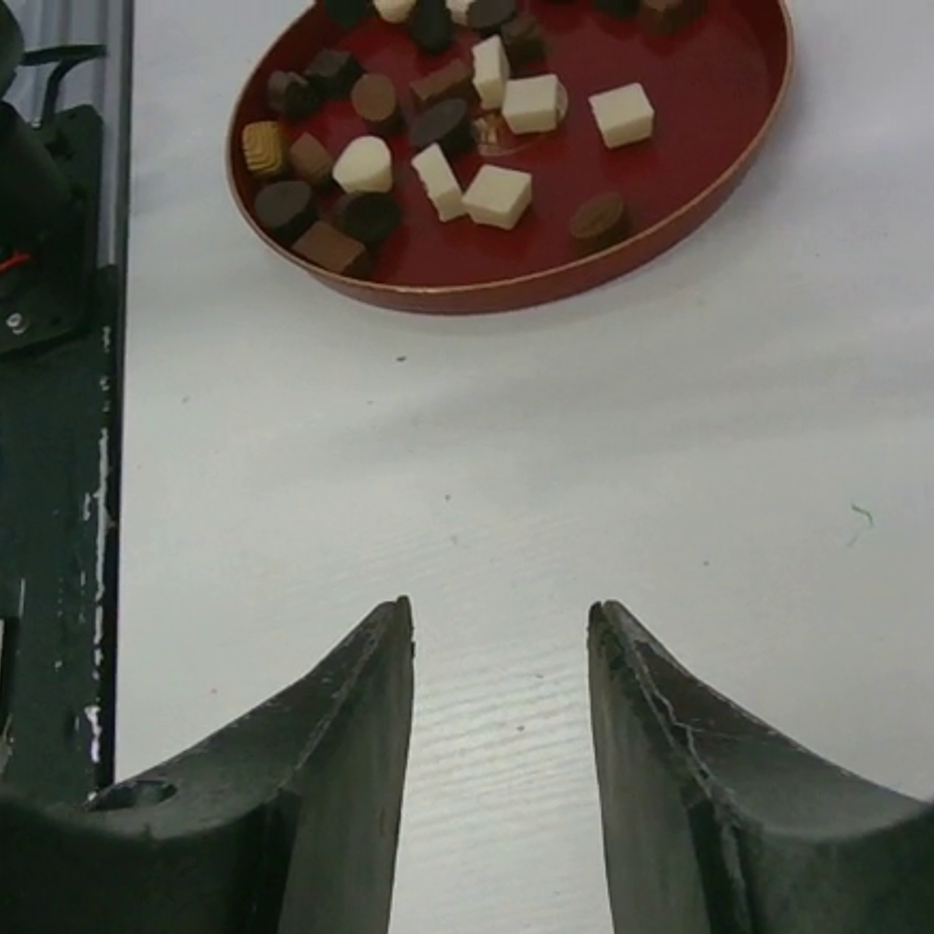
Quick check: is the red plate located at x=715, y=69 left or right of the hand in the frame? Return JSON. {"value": "right"}
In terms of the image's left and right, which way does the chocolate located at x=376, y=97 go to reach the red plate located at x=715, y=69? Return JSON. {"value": "right"}
